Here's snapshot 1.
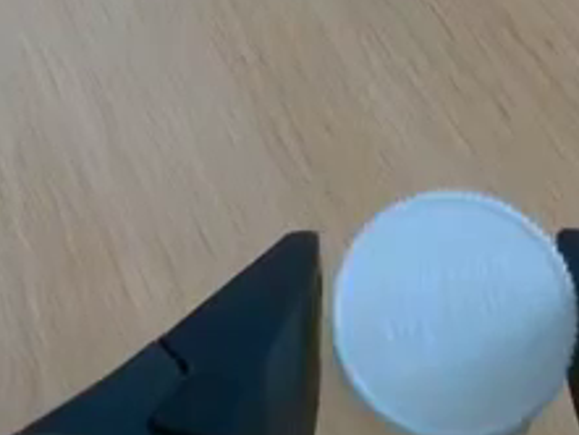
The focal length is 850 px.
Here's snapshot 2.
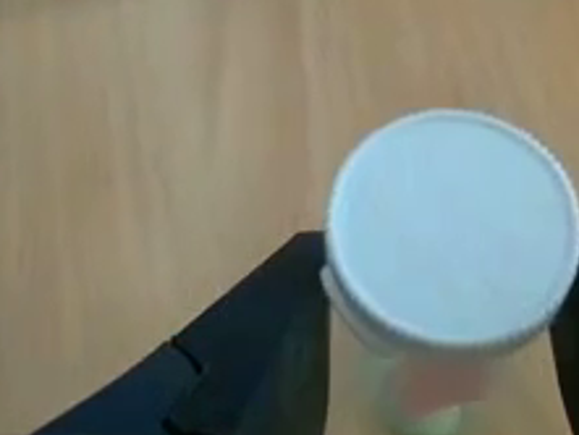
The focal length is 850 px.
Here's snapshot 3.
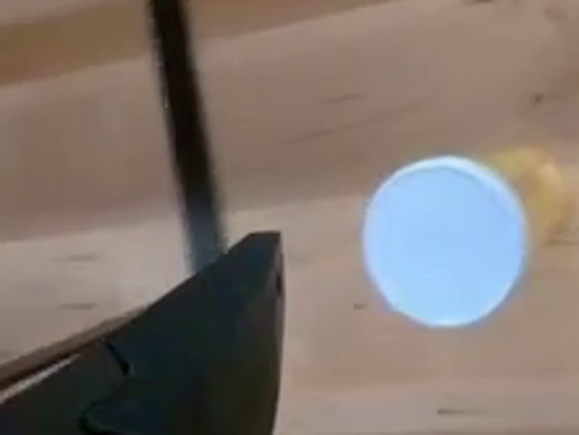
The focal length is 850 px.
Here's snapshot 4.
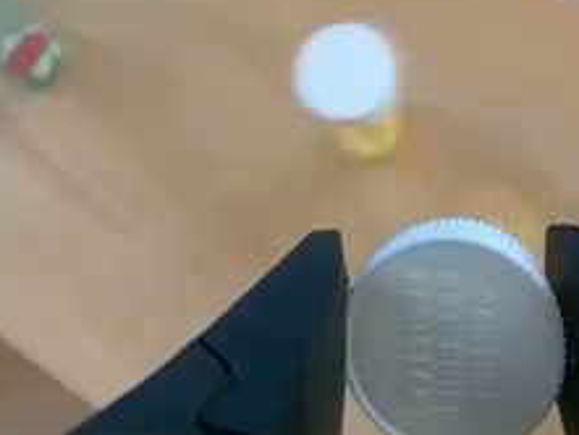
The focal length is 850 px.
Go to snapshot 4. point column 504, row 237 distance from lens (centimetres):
10.2
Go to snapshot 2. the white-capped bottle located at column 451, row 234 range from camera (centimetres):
8.7
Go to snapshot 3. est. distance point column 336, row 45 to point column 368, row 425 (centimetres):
9.4
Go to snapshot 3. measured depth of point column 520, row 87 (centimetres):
18.9
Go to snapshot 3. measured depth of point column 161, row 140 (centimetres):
23.2
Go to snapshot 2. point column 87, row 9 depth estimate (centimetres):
18.2
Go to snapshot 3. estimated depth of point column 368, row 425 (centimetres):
21.7
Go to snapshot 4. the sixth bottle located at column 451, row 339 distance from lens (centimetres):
9.8
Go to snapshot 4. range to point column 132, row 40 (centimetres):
28.9
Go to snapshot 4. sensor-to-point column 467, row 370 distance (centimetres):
9.8
